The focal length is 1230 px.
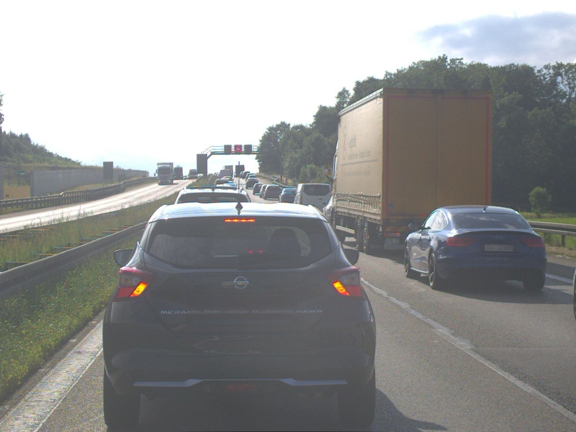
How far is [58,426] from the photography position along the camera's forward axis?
8.11 m

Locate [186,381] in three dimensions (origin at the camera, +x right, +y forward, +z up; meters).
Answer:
(-0.61, 7.42, -0.99)

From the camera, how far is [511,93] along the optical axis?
28344 millimetres

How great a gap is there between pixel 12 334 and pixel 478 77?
63.8ft

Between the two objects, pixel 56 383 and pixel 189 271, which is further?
pixel 56 383

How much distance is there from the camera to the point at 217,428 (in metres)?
7.80

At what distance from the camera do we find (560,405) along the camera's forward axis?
29.5 ft

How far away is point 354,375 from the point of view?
759cm

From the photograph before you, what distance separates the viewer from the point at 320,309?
7.59 meters

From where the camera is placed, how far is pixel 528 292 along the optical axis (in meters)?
20.0

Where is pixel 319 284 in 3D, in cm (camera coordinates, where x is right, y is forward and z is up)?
(19, 754, -42)

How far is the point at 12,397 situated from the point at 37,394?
0.63ft

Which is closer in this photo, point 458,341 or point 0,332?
point 0,332

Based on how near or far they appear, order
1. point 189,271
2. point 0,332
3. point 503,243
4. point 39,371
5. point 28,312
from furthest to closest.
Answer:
point 503,243
point 28,312
point 0,332
point 39,371
point 189,271

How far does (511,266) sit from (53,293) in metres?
7.70

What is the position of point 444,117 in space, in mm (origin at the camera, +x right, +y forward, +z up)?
(3619, 28491, 2252)

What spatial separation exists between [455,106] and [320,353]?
21508 millimetres

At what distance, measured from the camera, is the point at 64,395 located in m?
9.35

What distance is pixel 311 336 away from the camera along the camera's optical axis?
7.45m

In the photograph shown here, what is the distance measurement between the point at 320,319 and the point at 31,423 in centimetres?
219

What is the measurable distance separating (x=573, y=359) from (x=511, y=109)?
1733 cm

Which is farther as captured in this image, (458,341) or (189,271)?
(458,341)

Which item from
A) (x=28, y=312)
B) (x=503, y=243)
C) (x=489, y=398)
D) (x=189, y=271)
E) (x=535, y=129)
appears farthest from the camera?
(x=535, y=129)
